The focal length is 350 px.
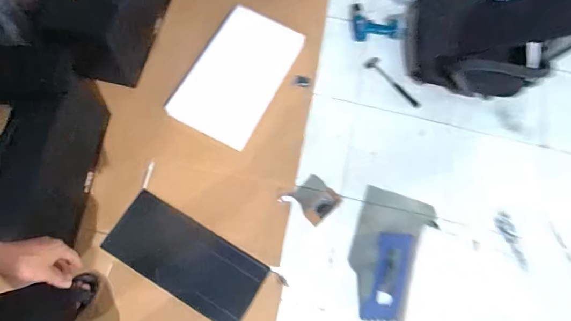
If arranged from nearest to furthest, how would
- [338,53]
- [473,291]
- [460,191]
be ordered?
[473,291] → [460,191] → [338,53]

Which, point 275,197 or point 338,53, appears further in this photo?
point 338,53

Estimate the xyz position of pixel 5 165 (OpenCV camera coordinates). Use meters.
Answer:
(-0.861, 0.016, 1.087)

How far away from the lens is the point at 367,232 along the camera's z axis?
1238mm

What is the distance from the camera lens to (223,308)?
1147mm

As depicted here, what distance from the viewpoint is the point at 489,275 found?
1.198 metres

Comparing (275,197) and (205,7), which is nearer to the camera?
(275,197)

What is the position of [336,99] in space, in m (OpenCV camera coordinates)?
(0.203, -0.244, 1.404)

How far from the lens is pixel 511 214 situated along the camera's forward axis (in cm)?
130.5

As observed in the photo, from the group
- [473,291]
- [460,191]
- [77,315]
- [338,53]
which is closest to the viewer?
[77,315]

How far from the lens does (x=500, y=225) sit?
1269 mm

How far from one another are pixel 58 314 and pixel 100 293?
118 mm

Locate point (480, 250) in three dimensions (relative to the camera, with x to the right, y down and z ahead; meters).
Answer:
(0.675, 0.314, 1.229)

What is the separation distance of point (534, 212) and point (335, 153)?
0.808 m

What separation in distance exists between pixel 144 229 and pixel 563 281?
4.995ft

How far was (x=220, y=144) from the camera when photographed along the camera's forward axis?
130.2cm

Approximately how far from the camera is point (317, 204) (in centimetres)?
117.1

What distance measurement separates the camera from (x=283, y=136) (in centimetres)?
133.6

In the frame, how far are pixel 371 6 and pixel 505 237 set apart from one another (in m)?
1.049

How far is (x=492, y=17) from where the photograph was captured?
51.74 inches

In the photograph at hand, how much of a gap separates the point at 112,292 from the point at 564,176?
174.5cm

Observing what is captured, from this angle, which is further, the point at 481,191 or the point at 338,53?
the point at 338,53

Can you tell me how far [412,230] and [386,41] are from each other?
30.59 inches
